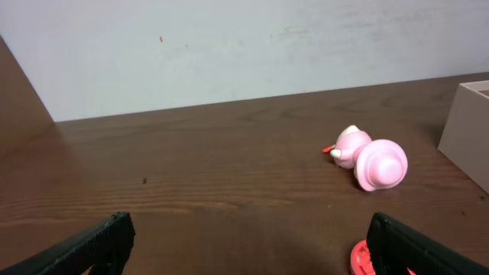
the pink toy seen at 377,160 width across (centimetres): 5.5
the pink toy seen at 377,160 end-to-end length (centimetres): 9.7
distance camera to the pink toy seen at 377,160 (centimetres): 29.3
